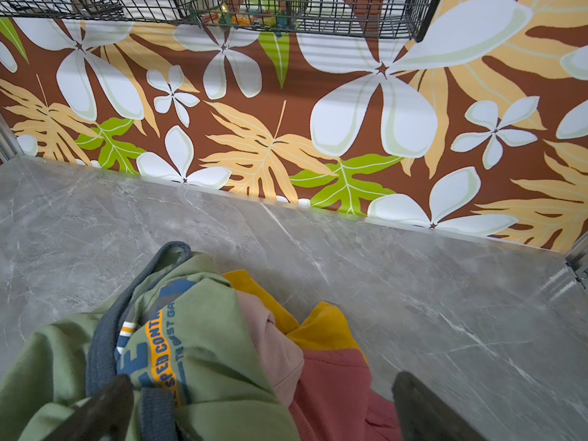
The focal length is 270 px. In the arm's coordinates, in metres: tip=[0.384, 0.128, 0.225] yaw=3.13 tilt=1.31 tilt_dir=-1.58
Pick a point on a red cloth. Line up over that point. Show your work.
Red cloth: pixel (348, 424)
Spot straight below the gripper: (259, 434)
Error right in the picture ≈ 0.070 m
Error up in the picture ≈ 0.027 m
Picture right, in the arm's axes = (cos(yaw), sin(yaw)) = (cos(3.13), sin(3.13)) = (-1.000, 0.012)
Picture up, in the arm's axes = (-sin(yaw), cos(yaw)) = (-0.012, -1.000)
Move = error right · picture right + error up · picture up = 0.070 · (-1.000, 0.012) + 0.027 · (-0.012, -1.000) = (-0.070, -0.026) m
Target = tip + move = (0.384, 0.128) + (-0.070, -0.026) = (0.314, 0.102) m
Distance to move = √((-0.070)² + (-0.026)²) = 0.075 m
Lined up before the move (within 0.02 m)? 0.075 ≥ 0.02, so no
